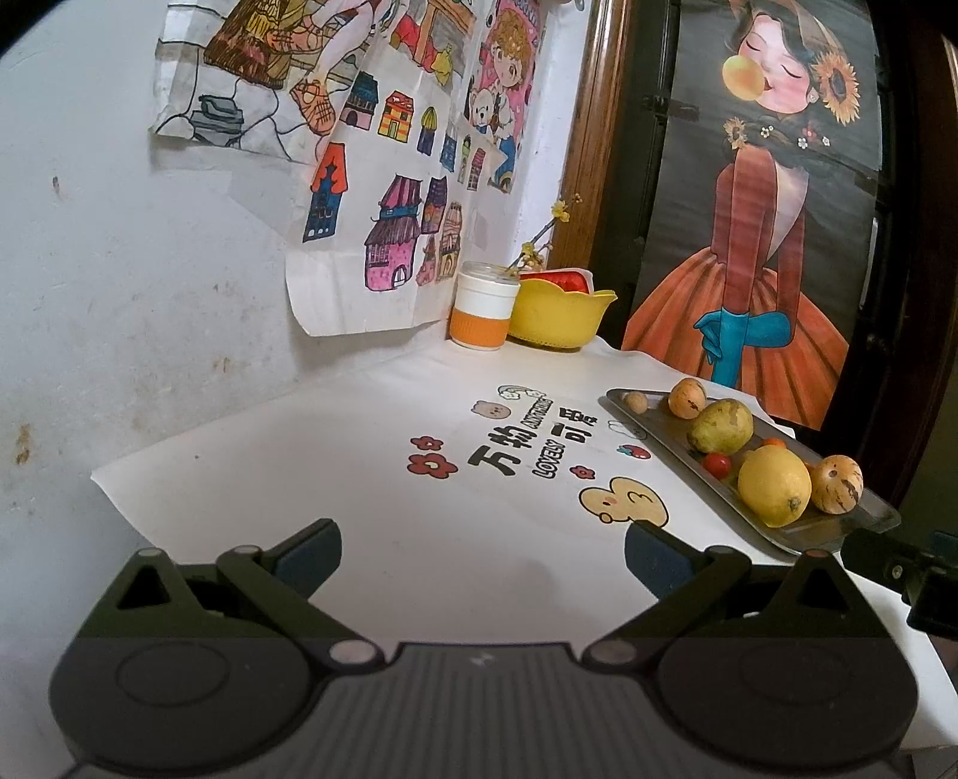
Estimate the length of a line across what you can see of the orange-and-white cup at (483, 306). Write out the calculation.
Actual span: about 7.7 cm
Edge pixels: (454, 300), (511, 312)
Apparent span = sqrt((511 - 454)^2 + (312 - 300)^2) = 58 px
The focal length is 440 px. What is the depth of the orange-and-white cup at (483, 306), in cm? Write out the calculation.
Depth = focal length * actual span / apparent span = 440 * 7.7 / 58 = 58.4 cm
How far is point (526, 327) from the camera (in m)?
0.638
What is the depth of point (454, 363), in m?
0.498
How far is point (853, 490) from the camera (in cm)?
25.6
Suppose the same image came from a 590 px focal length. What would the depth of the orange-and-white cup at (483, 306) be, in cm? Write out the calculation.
Depth = focal length * actual span / apparent span = 590 * 7.7 / 58 = 78.3 cm
